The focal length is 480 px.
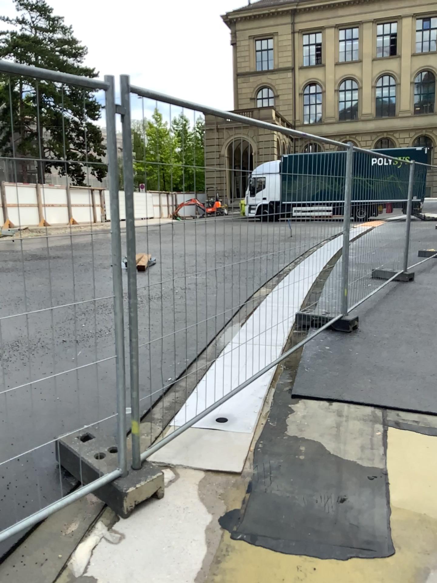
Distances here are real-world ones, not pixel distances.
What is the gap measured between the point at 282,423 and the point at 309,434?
23 cm

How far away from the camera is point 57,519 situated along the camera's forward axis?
88.8 inches

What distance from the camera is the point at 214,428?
3.11 m

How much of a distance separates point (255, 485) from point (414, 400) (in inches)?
60.9

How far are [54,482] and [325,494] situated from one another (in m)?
1.30

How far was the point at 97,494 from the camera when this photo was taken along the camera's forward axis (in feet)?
7.46

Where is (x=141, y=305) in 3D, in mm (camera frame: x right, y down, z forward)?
(-384, 75, 2361)

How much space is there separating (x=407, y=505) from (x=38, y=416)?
178 centimetres

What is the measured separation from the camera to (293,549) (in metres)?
2.05

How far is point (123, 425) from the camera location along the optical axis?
7.86 feet

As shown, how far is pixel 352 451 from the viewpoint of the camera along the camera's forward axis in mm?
2830

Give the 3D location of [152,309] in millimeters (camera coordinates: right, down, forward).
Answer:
(-344, 103, 2477)

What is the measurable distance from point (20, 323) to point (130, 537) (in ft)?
3.55

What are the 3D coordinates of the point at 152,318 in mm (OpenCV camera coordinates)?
(-346, 150, 2490)

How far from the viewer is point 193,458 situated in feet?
9.09

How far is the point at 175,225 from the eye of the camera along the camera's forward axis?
8.43 ft

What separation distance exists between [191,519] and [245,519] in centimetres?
26

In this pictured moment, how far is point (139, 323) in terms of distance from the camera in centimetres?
235
